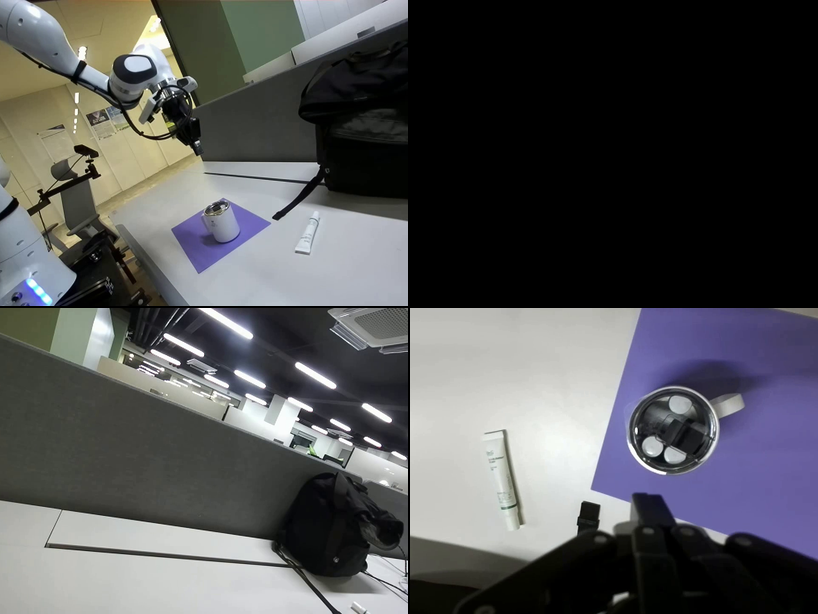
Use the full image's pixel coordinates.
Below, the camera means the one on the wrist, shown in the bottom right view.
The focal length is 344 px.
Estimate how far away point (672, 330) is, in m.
0.396
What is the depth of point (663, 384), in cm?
41.5
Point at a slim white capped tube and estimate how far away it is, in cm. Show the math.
Pixel: (501, 479)
Opposite edges: (492, 432), (511, 530)
Size in pixels = √((511 - 492)² + (530 - 432)²) = 100 px
Real size ≈ 14.3 cm
Depth = focal length × real size / size in pixels = 344 × 14.3 / 100 = 49.2 cm
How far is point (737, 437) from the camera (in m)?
0.411
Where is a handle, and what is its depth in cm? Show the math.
Pixel: (728, 405)
Opposite edges: (714, 409), (742, 398)
Size in pixels = √((742 - 714)² + (409 - 398)²) = 30 px
Real size ≈ 2.9 cm
Depth = focal length × real size / size in pixels = 344 × 2.9 / 30 = 33.3 cm
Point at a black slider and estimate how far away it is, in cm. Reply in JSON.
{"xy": [689, 437], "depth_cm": 33.2}
